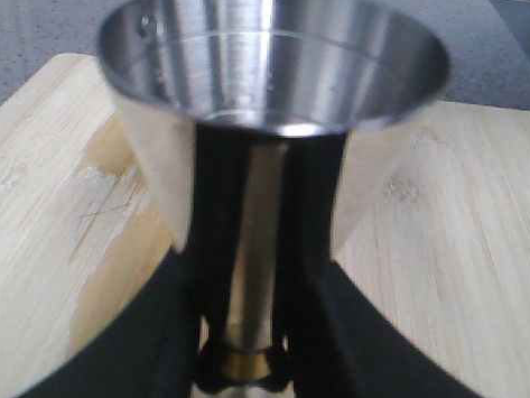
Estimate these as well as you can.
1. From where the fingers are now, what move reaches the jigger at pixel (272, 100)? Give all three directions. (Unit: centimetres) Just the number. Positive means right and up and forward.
[+0.5, +3.8, +0.2]
